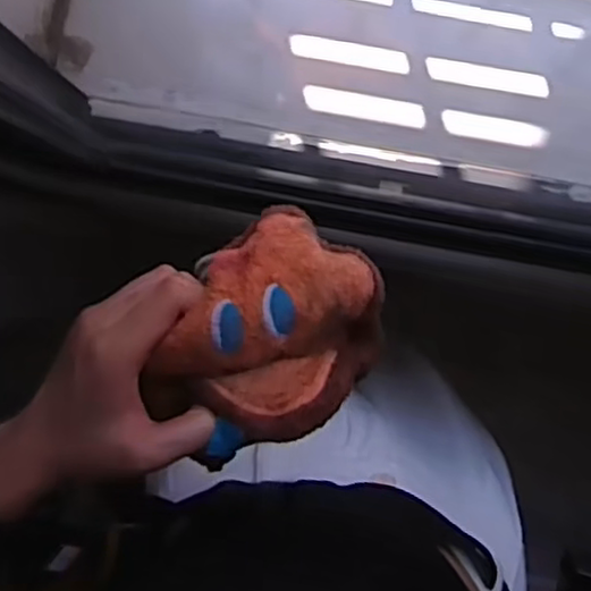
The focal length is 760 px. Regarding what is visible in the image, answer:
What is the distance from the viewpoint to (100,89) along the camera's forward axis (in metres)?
0.620

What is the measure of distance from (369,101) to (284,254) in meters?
0.304

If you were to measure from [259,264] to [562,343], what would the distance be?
891mm

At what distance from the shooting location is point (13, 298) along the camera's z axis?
0.742 m

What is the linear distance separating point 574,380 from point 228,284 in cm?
90.6

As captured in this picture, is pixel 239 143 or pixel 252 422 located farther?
pixel 239 143

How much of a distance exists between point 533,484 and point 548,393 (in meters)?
0.164

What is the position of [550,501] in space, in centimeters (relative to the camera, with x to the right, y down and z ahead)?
(39.9, 32.4, 122.4)

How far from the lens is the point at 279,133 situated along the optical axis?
625mm

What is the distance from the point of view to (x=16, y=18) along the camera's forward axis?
0.538m

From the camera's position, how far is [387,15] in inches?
24.89

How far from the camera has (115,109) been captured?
0.618 metres

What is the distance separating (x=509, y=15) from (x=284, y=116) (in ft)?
0.671

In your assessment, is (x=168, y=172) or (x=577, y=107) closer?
(x=168, y=172)

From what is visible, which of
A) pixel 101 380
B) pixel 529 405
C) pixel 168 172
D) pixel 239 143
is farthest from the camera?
pixel 529 405

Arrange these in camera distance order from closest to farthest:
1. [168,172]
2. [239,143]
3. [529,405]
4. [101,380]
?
[101,380] → [168,172] → [239,143] → [529,405]

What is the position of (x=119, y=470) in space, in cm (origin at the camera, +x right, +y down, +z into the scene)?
(-8.3, 8.2, 35.6)

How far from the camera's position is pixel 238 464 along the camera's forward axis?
0.547m

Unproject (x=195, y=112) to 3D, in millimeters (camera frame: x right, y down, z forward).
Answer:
(-83, -151, 625)

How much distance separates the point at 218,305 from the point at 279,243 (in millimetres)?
50

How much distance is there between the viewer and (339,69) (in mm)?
631

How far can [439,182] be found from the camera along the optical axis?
62.9cm

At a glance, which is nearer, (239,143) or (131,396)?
(131,396)
